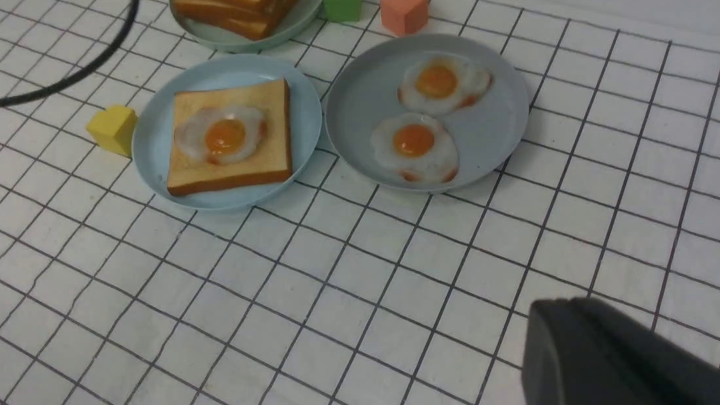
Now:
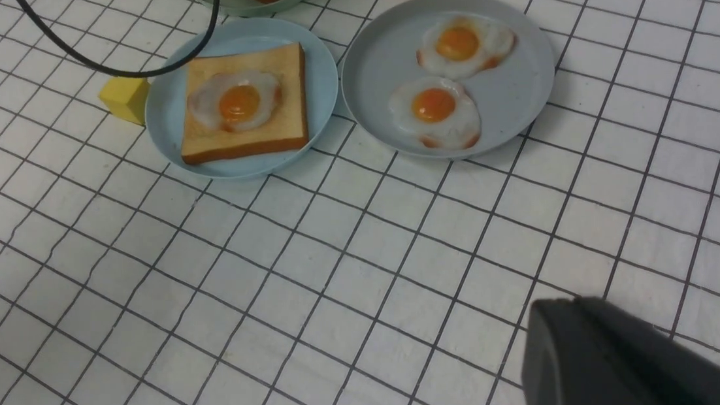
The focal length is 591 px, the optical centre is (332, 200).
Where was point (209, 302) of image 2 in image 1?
[191, 332]
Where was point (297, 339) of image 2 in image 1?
[278, 370]
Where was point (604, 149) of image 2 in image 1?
[576, 185]
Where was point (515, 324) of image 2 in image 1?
[492, 355]
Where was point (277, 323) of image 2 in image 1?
[258, 354]
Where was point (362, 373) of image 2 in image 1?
out of view
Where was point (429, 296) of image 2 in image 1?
[409, 327]
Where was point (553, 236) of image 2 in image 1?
[528, 268]
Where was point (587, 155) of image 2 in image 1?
[560, 190]
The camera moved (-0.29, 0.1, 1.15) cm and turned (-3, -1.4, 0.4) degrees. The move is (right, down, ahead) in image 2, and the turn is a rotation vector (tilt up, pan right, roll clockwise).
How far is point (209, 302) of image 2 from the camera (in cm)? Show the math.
Same point in image 1: (191, 332)
Lens distortion: small
Without the rotation = (191, 332) rotated by (3, 1.4, -0.4) degrees = (208, 300)
Parallax in y = 300 - 302 = -2 px, too small to triangulate
Estimated depth ≈ 48.3 cm
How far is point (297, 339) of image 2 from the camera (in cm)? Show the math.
Same point in image 1: (278, 370)
Lens distortion: small
Without the rotation = (278, 370) rotated by (3, 1.4, -0.4) degrees = (294, 337)
Parallax in x = 294 - 297 = -3 px, too small to triangulate
Estimated depth ≈ 45.6 cm
